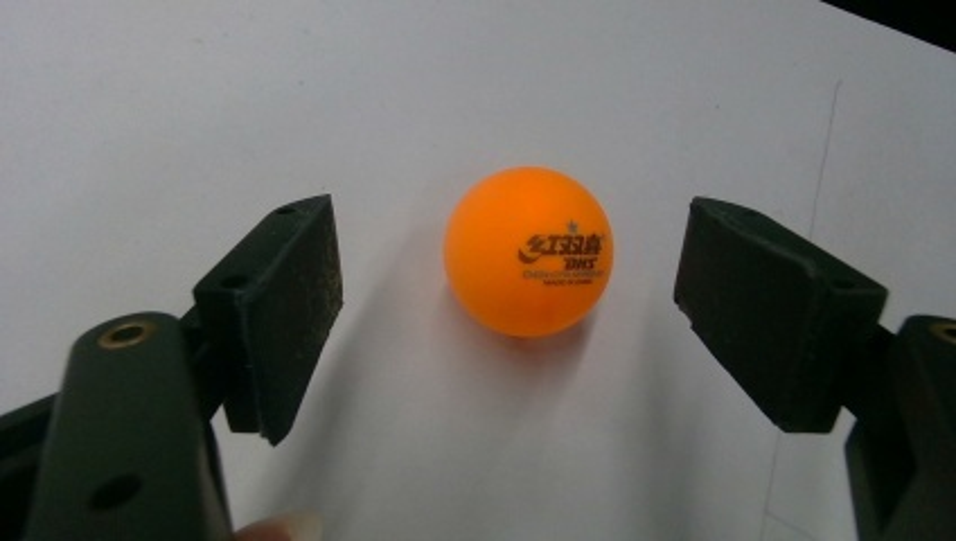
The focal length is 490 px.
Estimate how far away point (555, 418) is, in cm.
12.0
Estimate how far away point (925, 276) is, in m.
0.164
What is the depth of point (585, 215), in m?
0.102
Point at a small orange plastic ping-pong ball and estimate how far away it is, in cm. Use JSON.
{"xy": [528, 242], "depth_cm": 9.8}
